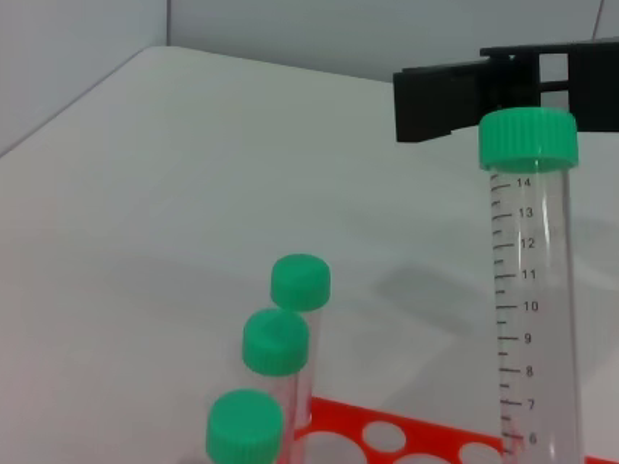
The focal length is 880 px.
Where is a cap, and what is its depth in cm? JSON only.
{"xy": [245, 418], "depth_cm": 23.6}
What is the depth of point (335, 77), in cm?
78.7
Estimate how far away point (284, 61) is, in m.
0.816
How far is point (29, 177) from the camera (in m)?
0.570
